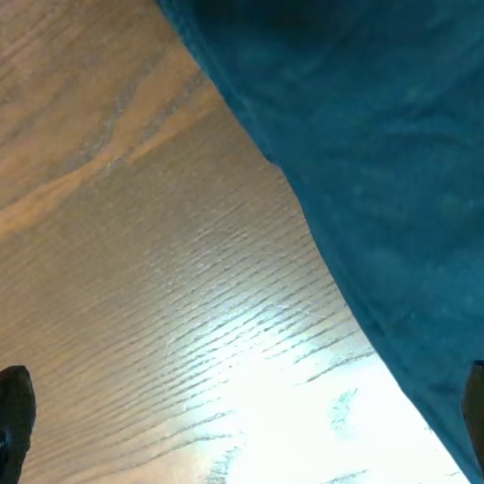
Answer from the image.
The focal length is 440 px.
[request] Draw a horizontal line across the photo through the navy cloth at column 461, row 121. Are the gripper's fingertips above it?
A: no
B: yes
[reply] A
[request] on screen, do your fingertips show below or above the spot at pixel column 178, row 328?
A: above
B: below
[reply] B
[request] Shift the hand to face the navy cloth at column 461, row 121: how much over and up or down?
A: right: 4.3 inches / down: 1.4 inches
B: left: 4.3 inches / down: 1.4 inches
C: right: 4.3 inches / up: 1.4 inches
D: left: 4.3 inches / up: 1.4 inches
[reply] C
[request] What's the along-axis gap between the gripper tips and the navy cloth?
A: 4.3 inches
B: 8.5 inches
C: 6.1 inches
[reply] C
